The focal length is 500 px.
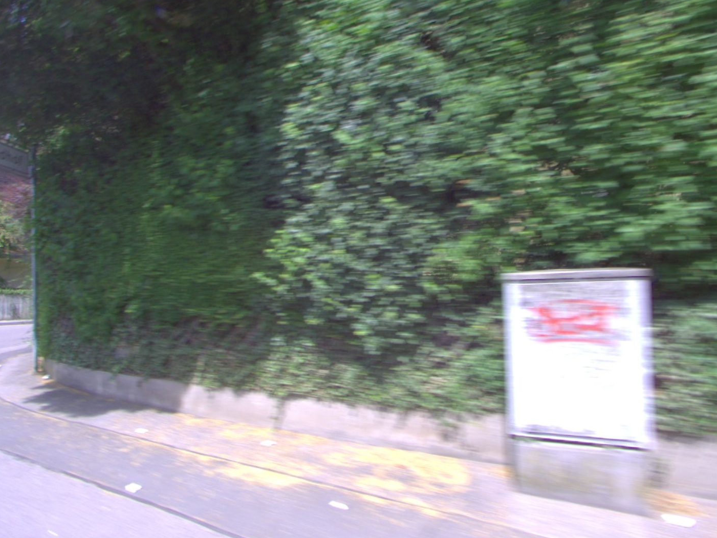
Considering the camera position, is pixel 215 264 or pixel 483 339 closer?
pixel 483 339

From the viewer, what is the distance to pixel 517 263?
3.46 m

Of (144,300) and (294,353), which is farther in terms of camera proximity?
(144,300)

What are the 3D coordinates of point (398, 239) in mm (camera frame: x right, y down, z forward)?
(295, -206, 3680)

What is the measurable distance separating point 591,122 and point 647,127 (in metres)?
0.31

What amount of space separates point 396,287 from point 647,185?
5.78ft

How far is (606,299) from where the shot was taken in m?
2.85

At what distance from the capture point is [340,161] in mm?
3826

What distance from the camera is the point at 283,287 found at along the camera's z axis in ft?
13.7

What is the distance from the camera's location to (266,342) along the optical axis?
446 centimetres

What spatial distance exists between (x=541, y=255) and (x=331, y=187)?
1607 mm

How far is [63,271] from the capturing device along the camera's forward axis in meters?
6.48

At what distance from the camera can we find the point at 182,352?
501 centimetres

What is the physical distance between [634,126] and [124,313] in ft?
16.9

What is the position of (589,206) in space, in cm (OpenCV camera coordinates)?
(146, -38, 311)

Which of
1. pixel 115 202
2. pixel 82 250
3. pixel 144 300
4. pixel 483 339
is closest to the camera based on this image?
pixel 483 339

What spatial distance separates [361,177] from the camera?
376cm

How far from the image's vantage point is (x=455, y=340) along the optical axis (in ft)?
12.0

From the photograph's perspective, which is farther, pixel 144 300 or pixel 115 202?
pixel 115 202

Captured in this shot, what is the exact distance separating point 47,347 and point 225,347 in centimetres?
396

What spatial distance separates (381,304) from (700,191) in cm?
215

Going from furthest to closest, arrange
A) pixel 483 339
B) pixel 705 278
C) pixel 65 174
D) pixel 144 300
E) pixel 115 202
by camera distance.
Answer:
pixel 65 174
pixel 115 202
pixel 144 300
pixel 483 339
pixel 705 278

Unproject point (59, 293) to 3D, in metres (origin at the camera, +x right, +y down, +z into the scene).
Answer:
(-3.77, 0.30, 6.47)
